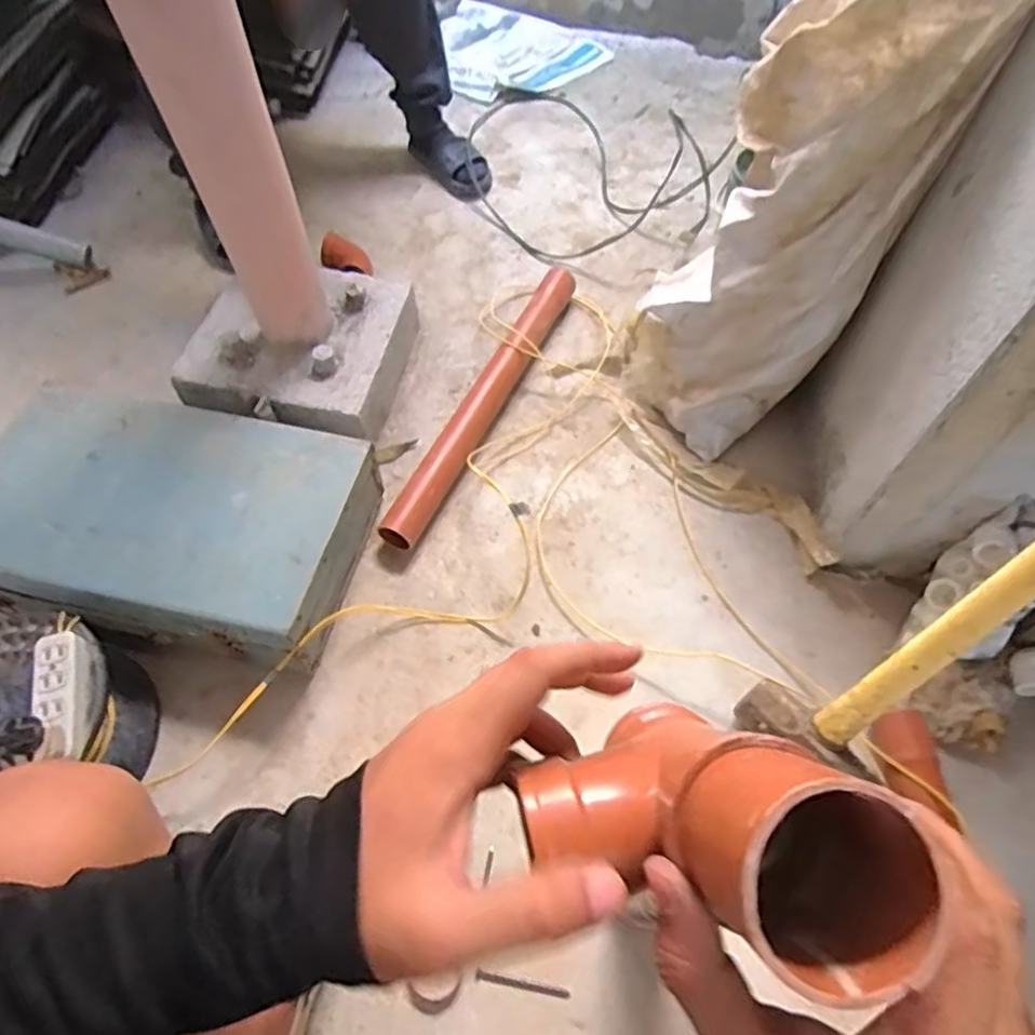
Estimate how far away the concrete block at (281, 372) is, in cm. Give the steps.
Opposite edges: (199, 325), (407, 365)
Actual size ≈ 34.9 cm
Apparent size = sqrt((407 - 199)^2 + (365 - 325)^2) = 212 px
Focal length ≈ 670 px
Depth = focal length * actual size / apparent size = 670 * 34.9 / 212 = 110.3 cm
